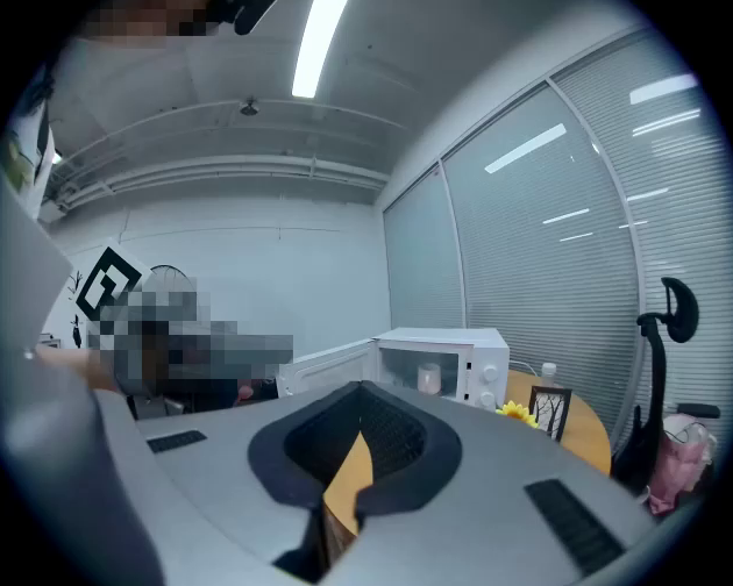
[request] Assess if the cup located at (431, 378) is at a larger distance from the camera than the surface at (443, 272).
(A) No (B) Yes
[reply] (A)
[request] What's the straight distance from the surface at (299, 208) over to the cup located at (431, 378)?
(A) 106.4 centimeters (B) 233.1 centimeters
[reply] (B)
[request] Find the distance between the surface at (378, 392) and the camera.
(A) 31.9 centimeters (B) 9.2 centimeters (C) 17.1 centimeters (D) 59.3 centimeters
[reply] (B)
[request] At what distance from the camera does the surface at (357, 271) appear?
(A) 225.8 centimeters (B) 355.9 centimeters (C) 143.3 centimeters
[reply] (A)
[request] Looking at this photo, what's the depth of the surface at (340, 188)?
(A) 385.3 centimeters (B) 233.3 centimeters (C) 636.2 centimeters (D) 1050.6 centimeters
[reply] (B)
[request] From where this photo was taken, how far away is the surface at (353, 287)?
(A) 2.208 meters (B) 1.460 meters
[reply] (A)
